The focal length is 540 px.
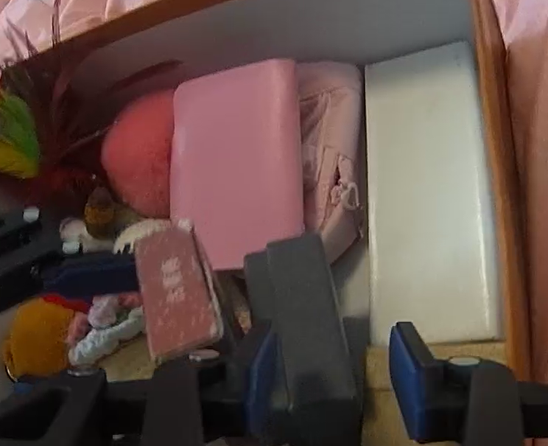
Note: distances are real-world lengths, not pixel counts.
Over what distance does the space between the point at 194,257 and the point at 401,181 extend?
120 mm

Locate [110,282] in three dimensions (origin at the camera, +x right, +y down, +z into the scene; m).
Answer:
(-0.064, 0.023, 0.207)

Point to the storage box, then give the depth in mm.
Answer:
(284, 10), 266 mm

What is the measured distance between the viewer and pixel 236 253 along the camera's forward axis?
259mm

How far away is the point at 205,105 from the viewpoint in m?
0.285

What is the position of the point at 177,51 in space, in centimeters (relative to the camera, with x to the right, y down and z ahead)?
(-5.6, -9.7, 30.2)

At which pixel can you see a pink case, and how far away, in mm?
[236,158], 269 mm

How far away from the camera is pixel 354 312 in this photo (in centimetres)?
27.2

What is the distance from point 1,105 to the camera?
32.4 cm

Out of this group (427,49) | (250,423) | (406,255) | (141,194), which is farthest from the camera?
(141,194)

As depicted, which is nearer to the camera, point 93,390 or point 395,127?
point 93,390

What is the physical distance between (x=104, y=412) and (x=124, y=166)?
9.28 inches

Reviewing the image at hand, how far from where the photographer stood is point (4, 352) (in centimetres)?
31.0

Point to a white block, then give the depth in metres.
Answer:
(428, 187), 0.255 metres

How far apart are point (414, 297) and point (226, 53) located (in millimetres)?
169

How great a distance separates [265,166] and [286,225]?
3.0 cm

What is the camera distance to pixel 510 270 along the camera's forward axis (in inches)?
5.89

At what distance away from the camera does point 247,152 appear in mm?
267

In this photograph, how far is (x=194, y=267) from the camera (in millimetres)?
186

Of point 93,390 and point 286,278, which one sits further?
point 286,278

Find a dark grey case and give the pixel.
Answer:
[306, 342]
